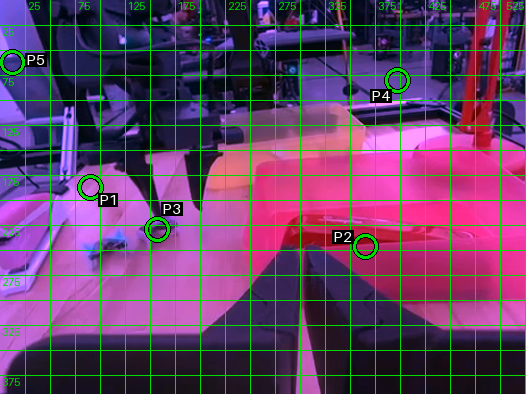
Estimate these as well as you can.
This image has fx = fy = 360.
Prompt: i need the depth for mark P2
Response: 26.7 centimeters

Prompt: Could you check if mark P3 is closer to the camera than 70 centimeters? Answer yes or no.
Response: yes

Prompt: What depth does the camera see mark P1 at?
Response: 59.7 centimeters

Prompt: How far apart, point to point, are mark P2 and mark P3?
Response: 26.2 centimeters

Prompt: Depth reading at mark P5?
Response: 215.9 centimeters

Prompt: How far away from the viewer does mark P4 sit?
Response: 484.1 centimeters

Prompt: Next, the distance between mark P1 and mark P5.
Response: 214.6 centimeters

